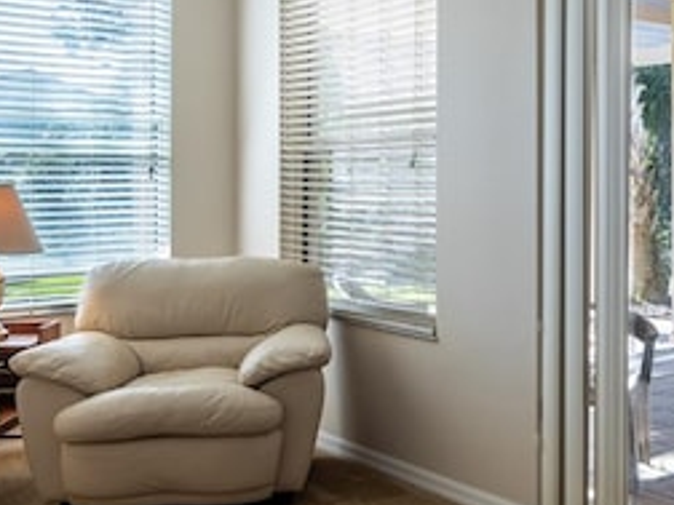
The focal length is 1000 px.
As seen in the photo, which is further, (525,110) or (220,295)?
(220,295)

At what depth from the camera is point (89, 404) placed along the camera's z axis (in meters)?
3.65

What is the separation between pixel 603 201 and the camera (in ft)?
10.2

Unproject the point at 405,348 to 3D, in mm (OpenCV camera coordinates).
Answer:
(287, 390, 4113)

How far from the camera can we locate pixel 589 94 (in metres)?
3.14

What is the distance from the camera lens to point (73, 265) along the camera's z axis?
16.5 feet

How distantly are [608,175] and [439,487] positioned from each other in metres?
1.47

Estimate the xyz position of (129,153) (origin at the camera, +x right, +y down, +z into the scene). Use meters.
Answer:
(-0.98, -0.49, 5.12)

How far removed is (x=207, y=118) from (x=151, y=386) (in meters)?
1.89

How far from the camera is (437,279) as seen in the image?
3.94m

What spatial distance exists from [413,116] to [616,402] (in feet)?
5.02

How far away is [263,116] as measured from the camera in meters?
5.09

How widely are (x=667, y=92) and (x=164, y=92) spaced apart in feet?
9.53

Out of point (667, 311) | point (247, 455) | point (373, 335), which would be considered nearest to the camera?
point (667, 311)

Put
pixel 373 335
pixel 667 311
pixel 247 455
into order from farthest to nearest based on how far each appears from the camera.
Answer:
1. pixel 373 335
2. pixel 247 455
3. pixel 667 311

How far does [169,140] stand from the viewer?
205 inches

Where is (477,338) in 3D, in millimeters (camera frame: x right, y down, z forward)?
(528, 319, 3717)

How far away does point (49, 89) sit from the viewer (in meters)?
4.92

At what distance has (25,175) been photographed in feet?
16.1

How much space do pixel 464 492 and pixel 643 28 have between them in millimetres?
1836

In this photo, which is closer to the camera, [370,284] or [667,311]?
[667,311]

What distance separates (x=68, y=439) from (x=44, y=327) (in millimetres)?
1000

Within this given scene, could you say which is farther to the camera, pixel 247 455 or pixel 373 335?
pixel 373 335
